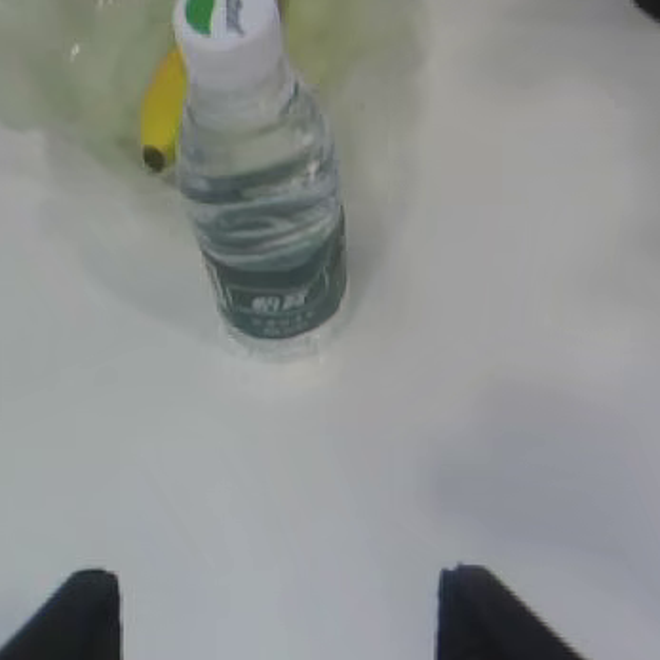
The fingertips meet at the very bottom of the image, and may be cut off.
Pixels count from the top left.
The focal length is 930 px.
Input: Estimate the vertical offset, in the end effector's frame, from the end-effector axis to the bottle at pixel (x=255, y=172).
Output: up 1.1 inches
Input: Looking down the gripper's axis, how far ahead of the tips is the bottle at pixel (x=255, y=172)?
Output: 8.7 inches
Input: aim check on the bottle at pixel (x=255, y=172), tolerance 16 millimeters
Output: no
